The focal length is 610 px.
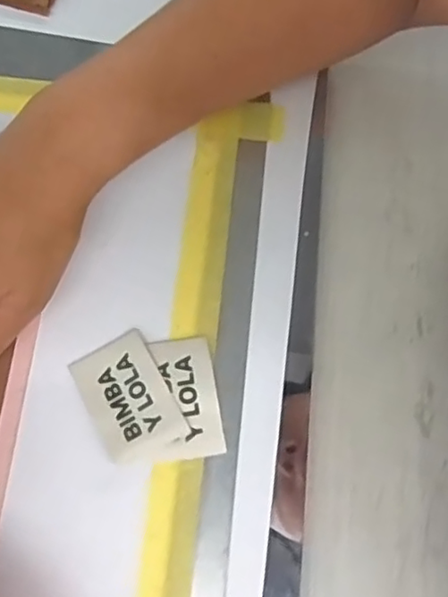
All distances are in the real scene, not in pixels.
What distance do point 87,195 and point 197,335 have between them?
9.3 cm

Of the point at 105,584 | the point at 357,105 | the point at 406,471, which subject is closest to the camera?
the point at 105,584

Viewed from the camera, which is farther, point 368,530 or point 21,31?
point 21,31

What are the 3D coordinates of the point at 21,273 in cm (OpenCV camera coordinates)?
(-9.3, -1.2, 26.9)

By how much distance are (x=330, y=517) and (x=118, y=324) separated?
0.462 feet

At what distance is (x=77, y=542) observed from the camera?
295 millimetres

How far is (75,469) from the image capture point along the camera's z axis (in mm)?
298

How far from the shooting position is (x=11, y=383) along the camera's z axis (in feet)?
1.004

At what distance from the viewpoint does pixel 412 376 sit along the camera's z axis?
0.340m

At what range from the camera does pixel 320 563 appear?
0.317 m

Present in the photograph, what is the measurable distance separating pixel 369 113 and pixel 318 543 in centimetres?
23.8

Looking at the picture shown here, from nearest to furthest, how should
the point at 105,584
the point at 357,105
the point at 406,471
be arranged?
the point at 105,584
the point at 406,471
the point at 357,105

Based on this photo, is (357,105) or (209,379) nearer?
(209,379)

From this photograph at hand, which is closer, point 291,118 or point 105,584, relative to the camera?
point 105,584

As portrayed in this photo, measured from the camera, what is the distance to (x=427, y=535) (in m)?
0.327

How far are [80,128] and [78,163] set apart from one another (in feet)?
0.052

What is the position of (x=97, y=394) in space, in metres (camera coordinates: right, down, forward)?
(-0.066, 0.048, 0.309)

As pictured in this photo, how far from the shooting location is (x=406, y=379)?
1.113 ft

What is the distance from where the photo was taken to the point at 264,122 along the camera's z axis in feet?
1.147

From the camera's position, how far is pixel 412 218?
0.361 metres

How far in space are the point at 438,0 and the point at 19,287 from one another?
0.820ft

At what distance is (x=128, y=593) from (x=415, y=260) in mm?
227

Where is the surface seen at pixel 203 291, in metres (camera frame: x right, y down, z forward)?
(-0.012, -0.005, 0.324)
